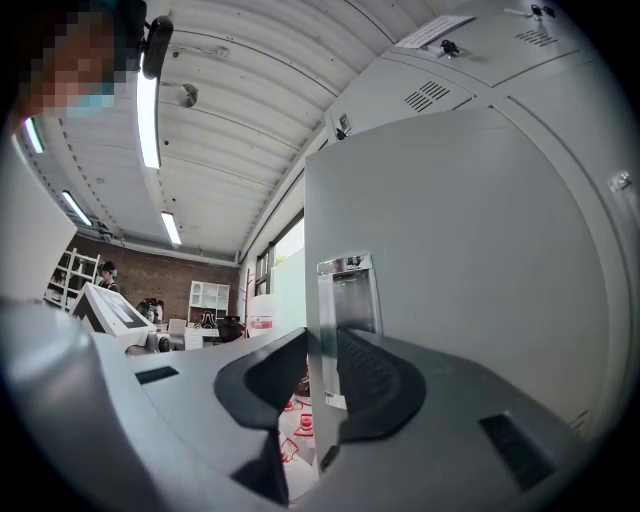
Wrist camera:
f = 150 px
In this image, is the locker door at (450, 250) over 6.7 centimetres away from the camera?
Yep

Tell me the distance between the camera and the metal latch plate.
11.0 centimetres

